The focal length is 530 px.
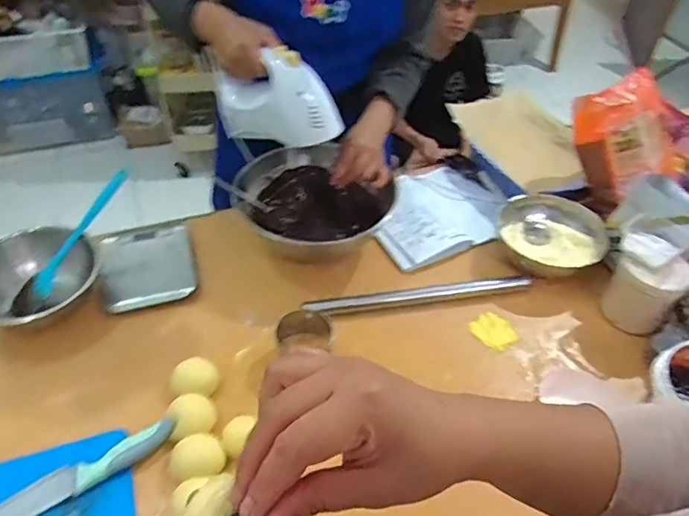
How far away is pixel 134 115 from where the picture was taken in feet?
7.867

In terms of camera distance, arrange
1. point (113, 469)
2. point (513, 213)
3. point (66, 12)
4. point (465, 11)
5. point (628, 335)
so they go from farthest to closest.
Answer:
point (66, 12) → point (465, 11) → point (513, 213) → point (628, 335) → point (113, 469)

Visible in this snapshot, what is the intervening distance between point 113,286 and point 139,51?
1.814 meters

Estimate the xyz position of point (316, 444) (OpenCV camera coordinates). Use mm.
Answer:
(-13, 85, 240)

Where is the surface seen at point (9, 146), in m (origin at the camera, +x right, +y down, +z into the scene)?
(-1.475, -0.491, 2.331)

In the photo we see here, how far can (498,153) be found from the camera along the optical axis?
1072 millimetres

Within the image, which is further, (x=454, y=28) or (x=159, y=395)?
(x=454, y=28)

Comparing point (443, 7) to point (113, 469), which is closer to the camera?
point (113, 469)

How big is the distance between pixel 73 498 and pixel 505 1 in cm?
269.9

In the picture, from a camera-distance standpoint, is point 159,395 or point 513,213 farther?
point 513,213

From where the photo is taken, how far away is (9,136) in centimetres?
229.1

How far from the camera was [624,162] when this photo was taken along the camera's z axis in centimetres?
87.1

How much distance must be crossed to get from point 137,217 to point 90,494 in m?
1.885

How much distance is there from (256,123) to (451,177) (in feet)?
1.306

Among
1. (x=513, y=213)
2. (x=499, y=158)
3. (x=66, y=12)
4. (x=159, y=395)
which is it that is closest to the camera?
(x=159, y=395)

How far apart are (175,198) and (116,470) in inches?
70.87

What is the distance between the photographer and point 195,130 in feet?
6.893

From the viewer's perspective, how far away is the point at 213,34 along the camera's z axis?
76.1cm

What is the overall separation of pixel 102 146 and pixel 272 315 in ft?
6.443

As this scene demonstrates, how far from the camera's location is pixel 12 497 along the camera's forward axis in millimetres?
594

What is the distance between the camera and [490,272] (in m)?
0.858

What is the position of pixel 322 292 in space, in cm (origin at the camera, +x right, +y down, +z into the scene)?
(-3.5, 5.5, 84.6)

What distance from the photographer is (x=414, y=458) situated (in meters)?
0.254
